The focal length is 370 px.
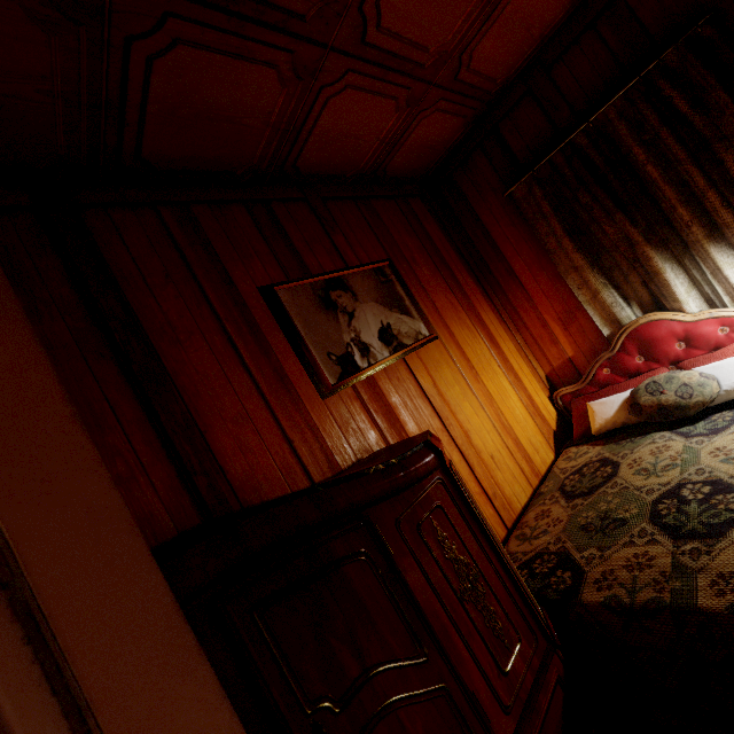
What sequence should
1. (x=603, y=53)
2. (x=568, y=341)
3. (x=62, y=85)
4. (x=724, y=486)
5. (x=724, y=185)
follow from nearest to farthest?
(x=62, y=85) < (x=724, y=486) < (x=724, y=185) < (x=603, y=53) < (x=568, y=341)

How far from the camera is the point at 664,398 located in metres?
2.08

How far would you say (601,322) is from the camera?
2.64 metres

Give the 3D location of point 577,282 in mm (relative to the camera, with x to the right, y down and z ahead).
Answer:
(1518, -608, 2646)

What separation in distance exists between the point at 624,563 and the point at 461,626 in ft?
2.42

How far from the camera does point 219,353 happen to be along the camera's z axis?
1.56m

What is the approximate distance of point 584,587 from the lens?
4.56ft

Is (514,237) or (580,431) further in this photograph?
(514,237)

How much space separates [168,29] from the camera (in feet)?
3.95

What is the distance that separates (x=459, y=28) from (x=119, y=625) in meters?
2.63

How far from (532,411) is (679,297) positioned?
1142 millimetres

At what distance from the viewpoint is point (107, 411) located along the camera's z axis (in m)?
1.25

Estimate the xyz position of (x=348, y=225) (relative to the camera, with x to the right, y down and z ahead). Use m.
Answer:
(-0.12, -0.93, 2.42)

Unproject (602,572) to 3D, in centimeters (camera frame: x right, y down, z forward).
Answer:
(90, 79, 140)

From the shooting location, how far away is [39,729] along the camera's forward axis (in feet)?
1.60

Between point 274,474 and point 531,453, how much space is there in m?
1.87

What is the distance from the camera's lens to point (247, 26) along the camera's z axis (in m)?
1.33

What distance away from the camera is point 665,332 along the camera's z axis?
7.73 ft

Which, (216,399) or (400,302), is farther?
(400,302)

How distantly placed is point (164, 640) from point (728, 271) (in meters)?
3.03

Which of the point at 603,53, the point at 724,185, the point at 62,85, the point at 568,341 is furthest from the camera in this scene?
the point at 568,341

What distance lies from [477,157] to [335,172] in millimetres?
1255

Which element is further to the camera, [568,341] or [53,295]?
[568,341]
